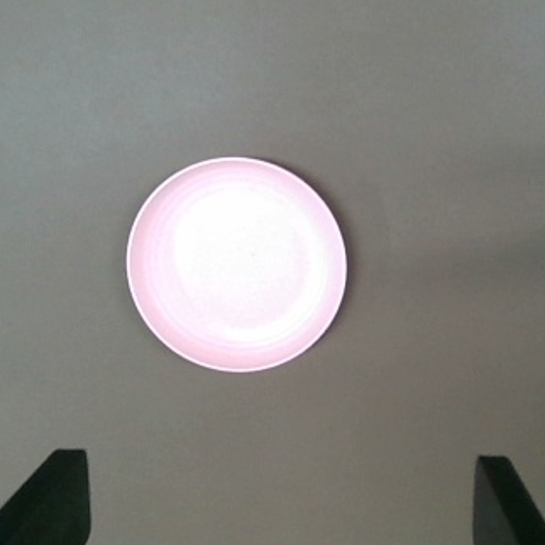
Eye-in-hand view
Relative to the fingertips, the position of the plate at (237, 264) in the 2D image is higher.
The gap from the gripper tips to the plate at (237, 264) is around 0.449 meters.
